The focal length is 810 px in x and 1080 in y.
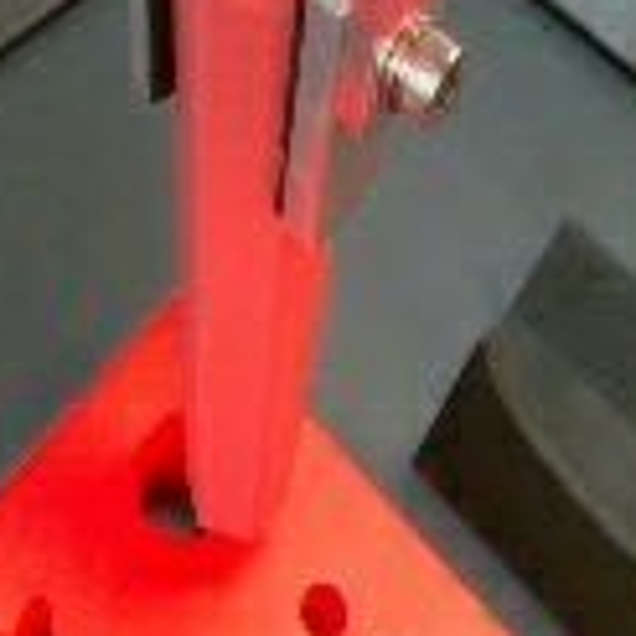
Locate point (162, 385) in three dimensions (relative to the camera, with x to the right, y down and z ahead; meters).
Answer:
(-0.055, 0.018, 0.282)

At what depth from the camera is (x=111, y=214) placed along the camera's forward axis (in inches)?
14.36

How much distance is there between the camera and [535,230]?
1.358 feet

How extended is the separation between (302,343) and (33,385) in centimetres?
17.5

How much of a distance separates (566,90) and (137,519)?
12.30 inches

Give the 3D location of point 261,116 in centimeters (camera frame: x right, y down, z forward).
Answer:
(-1.0, -2.5, 13.4)

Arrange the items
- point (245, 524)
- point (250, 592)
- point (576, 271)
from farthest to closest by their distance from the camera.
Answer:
point (576, 271) → point (250, 592) → point (245, 524)

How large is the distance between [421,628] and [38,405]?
16.2 cm

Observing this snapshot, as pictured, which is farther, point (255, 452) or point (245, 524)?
point (245, 524)

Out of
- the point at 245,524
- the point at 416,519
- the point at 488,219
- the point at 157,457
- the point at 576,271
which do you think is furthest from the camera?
the point at 488,219

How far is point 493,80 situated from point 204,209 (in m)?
0.333

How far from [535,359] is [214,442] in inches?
8.09

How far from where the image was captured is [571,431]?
0.361m

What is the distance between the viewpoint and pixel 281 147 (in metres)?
0.137

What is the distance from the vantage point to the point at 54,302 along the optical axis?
0.340 meters

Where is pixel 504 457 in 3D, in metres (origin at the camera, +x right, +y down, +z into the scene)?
(0.066, 0.038, 0.307)

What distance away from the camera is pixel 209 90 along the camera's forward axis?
0.133 meters

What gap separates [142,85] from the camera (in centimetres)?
14.3

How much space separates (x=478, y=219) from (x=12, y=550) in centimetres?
25.5

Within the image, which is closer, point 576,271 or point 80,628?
point 80,628

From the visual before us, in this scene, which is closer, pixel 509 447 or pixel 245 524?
pixel 245 524

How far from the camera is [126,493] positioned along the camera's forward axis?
26.2 centimetres

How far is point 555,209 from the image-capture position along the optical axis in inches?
16.65
